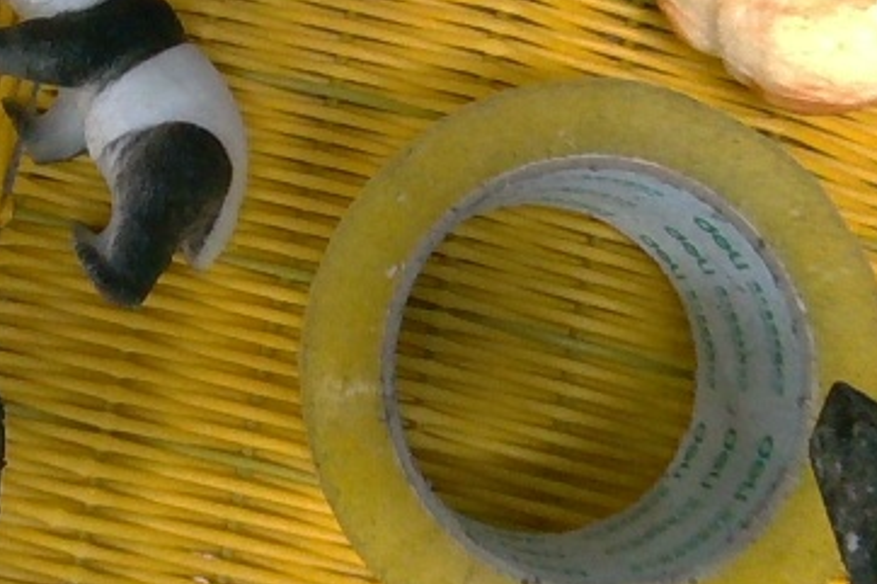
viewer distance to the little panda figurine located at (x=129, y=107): 19 centimetres
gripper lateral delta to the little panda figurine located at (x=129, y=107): 5 centimetres left
